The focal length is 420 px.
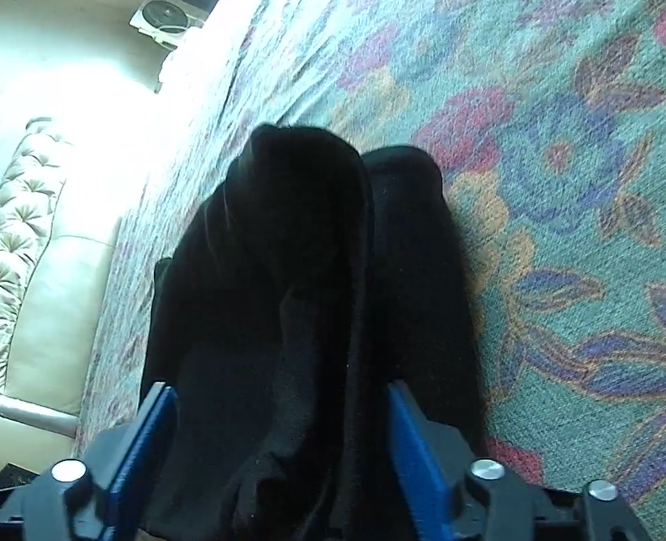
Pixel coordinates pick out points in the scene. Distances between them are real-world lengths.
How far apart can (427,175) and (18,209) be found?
5.263 feet

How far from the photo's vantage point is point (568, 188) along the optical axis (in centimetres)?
12.6

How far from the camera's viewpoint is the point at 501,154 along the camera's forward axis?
6.10 inches

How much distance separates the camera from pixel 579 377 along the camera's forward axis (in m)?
0.106

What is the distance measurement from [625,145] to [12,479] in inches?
17.32

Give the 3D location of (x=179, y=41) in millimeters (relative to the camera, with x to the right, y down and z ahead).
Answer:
(-957, -1509, 2310)

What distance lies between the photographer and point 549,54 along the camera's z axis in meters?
0.141

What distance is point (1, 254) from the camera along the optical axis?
1113mm

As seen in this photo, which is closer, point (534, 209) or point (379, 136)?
point (534, 209)

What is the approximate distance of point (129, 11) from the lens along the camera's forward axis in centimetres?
239.8

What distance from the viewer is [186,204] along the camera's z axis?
0.605 metres

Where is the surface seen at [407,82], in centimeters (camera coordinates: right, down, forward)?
(4.5, -10.8, 22.3)

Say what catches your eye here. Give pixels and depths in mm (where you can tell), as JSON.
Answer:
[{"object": "pants", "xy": [312, 333]}, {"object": "cream tufted headboard", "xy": [9, 278], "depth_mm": 1084}]

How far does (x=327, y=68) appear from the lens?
1.040 ft

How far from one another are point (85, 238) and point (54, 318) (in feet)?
1.065

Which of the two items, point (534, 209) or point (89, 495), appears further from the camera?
point (534, 209)

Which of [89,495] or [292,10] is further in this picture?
[292,10]

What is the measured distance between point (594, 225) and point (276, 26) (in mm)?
533
